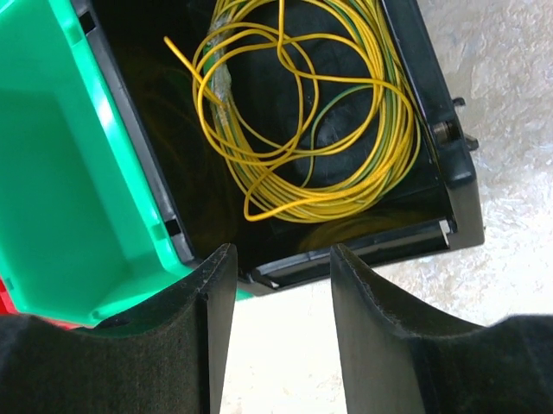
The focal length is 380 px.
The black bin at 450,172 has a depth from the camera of 119 millimeters.
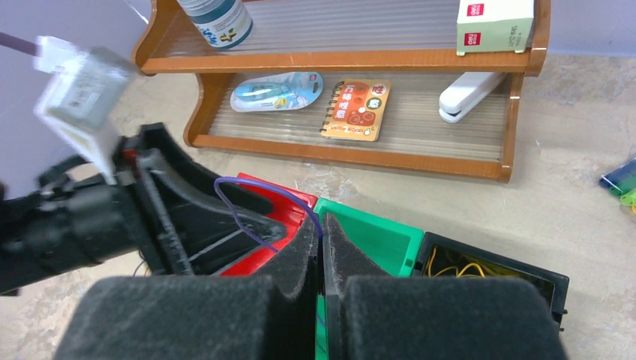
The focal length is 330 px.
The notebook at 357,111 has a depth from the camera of 465 millimeters.
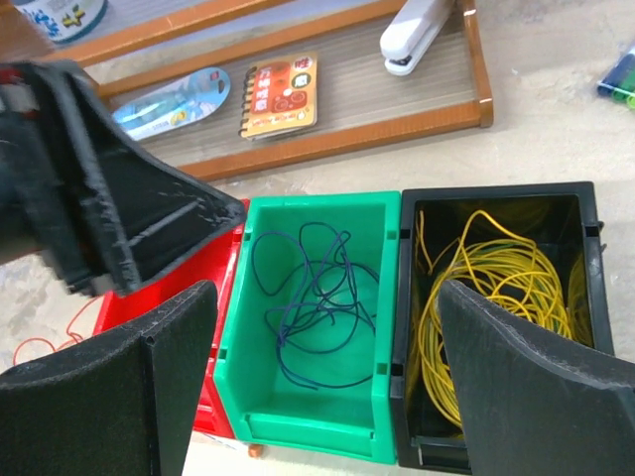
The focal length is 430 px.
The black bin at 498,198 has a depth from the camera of 279 millimeters.
